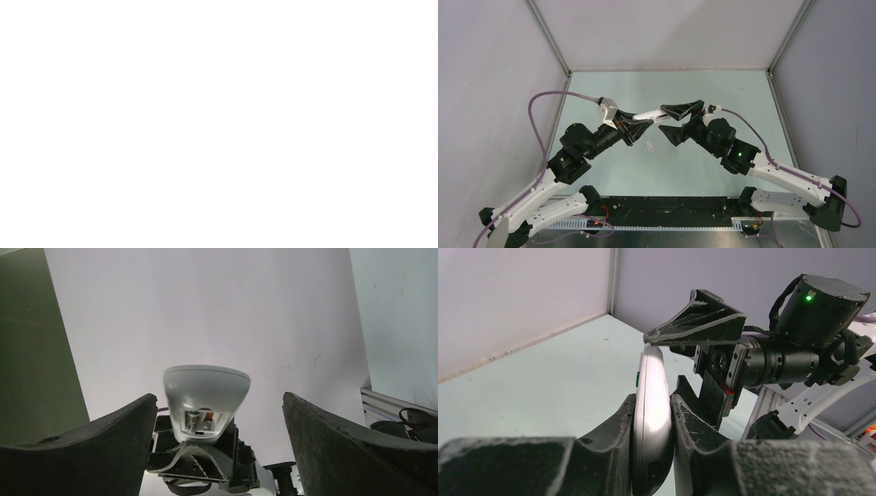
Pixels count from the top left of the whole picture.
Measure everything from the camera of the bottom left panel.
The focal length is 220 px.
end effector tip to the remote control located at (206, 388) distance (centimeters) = 4.3
